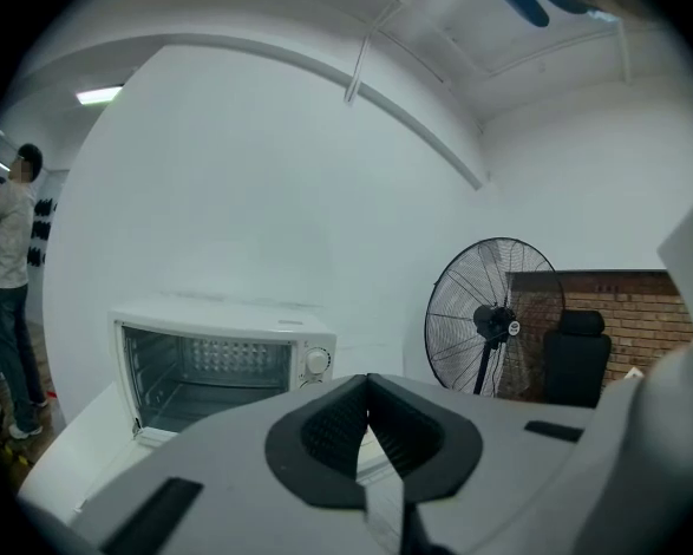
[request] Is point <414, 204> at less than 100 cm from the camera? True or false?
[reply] True
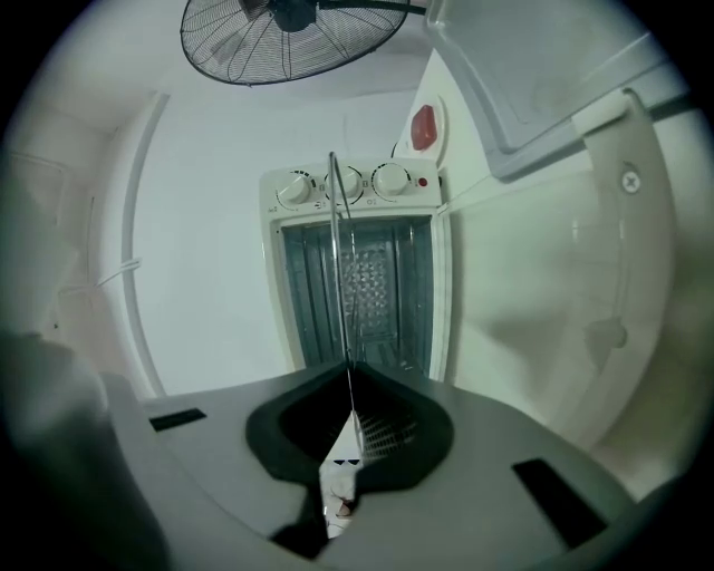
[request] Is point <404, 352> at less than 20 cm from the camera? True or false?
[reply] False
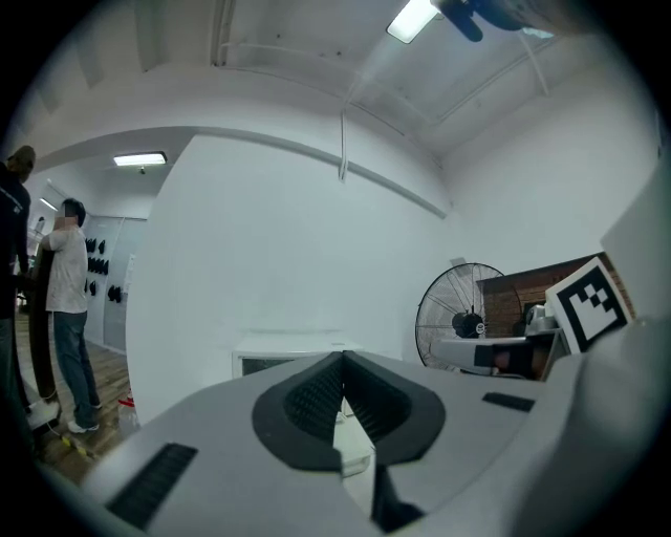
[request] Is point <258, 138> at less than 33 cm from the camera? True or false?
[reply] False
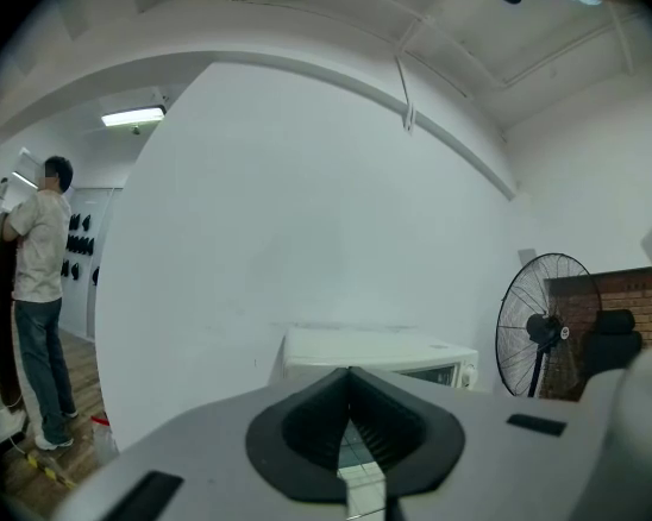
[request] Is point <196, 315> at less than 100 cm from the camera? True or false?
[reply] True
